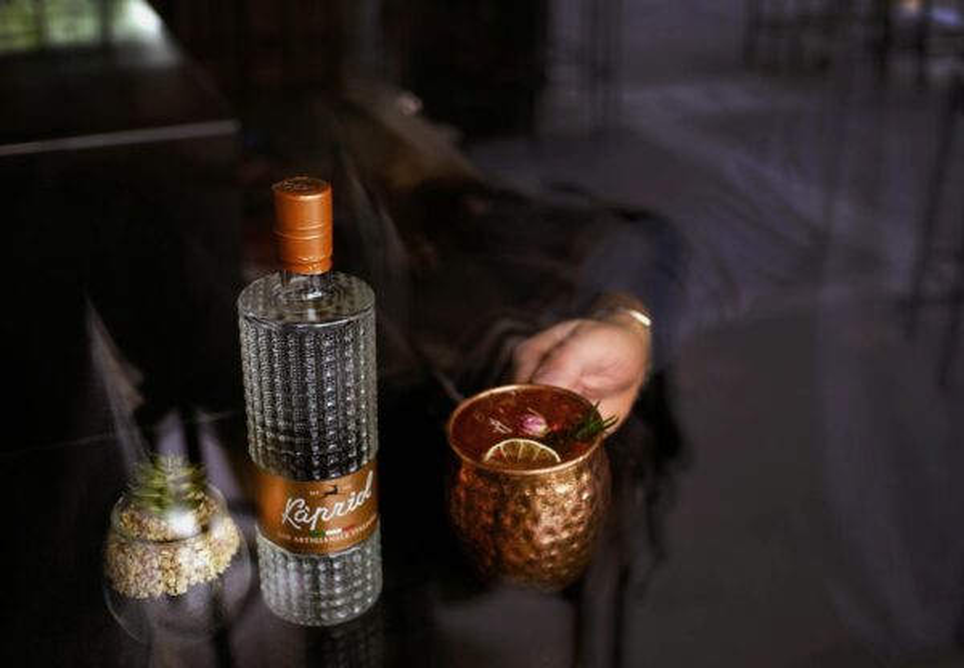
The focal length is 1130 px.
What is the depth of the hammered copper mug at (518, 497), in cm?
62.6
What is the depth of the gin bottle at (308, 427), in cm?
61.3
